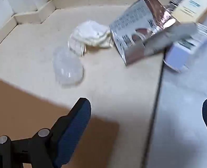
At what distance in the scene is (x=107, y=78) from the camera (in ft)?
0.900

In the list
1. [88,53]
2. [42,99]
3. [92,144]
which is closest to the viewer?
[92,144]

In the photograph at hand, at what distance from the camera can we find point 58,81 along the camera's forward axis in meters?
0.280

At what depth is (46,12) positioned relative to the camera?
1.597ft

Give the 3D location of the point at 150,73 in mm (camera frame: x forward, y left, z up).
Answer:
(256, -77, 17)

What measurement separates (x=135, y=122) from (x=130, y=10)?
0.184 metres

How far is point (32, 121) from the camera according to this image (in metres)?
0.257

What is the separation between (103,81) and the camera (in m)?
0.273

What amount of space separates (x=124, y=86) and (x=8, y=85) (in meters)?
0.270

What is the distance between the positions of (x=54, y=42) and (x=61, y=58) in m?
0.151

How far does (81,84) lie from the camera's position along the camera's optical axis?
0.283 meters

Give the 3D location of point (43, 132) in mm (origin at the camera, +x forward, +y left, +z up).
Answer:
(85, 35, -28)

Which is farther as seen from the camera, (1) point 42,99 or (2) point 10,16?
(2) point 10,16

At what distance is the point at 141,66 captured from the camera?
0.269 metres

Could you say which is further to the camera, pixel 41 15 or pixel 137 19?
pixel 41 15

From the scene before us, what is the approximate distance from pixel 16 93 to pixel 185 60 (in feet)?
1.083

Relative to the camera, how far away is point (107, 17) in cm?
39.2

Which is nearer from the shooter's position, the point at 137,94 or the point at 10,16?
the point at 137,94

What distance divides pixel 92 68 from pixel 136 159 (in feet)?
0.577

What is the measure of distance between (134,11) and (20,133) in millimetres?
292

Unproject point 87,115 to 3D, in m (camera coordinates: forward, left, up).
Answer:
(0.114, 0.012, -0.022)

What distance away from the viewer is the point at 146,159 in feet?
0.611

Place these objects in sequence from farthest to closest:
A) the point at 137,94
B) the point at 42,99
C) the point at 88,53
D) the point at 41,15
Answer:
the point at 41,15
the point at 88,53
the point at 42,99
the point at 137,94
